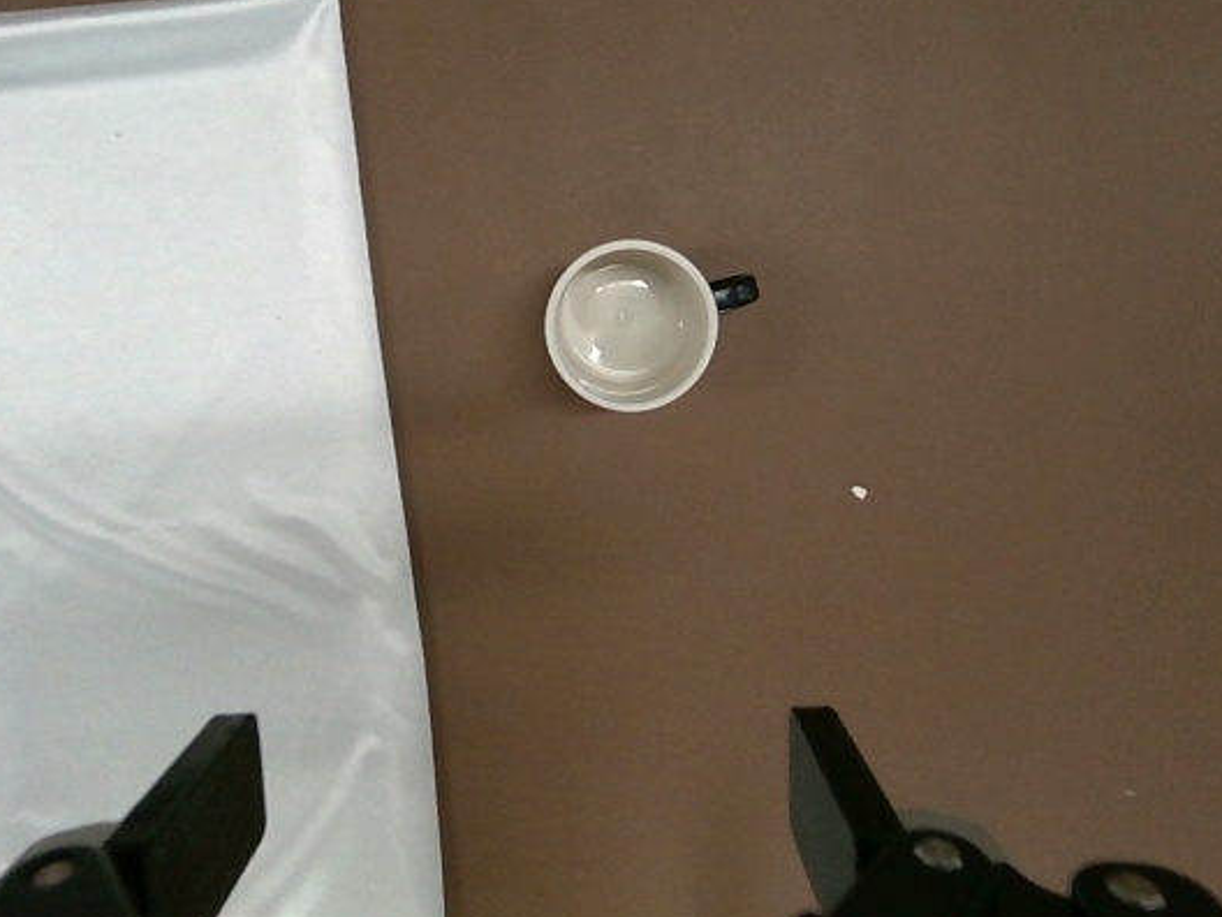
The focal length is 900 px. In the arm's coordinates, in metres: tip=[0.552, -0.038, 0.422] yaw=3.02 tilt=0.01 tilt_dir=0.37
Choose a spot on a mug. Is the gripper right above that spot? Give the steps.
Mug: pixel (635, 311)
Where the gripper would land: (571, 409)
Offset right in the picture ≈ 0.042 m
Offset up in the picture ≈ 0.064 m
Picture right, in the arm's axes = (cos(yaw), sin(yaw)) = (cos(3.02), sin(3.02)) = (-0.993, 0.121)
Picture up, in the arm's axes = (-sin(yaw), cos(yaw)) = (-0.121, -0.993)
Move = offset right × picture right + offset up × picture up = 0.042 × (-0.993, 0.121) + 0.064 × (-0.121, -0.993) = (-0.049, -0.058) m
New position = tip + move = (0.552, -0.038) + (-0.049, -0.058) = (0.503, -0.096) m
Distance to move = √((-0.049)² + (-0.058)²) = 0.076 m
Lined up (within 0.02 m)? 0.076 ≥ 0.02, so no
